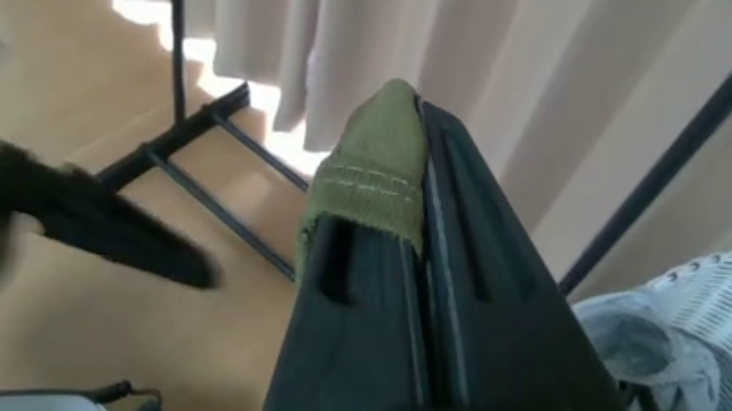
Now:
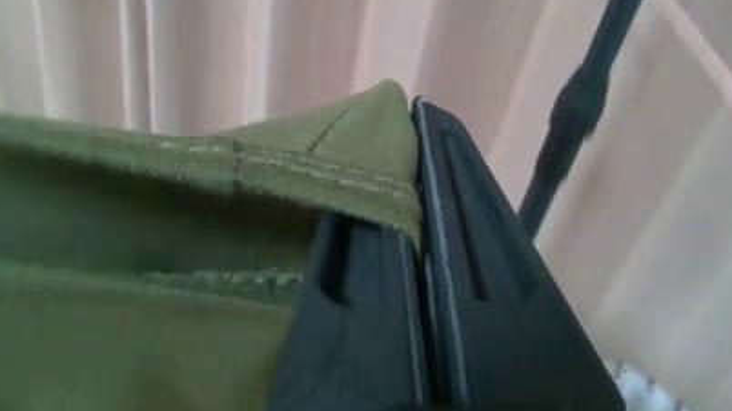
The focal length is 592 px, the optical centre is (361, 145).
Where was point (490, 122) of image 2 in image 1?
out of view
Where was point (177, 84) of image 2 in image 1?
out of view
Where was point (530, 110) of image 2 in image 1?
out of view
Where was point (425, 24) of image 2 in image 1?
out of view
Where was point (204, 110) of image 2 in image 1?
out of view
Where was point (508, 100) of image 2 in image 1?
out of view
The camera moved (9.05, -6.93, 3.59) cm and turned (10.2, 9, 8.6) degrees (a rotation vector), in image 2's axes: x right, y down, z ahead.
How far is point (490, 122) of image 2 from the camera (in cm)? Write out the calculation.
Match in image 1: out of view, so can't triangulate
Depth by eye ≈ 66.4 cm
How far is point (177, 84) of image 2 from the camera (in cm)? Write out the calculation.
Match in image 1: out of view, so can't triangulate
Depth by eye ≈ 77.5 cm
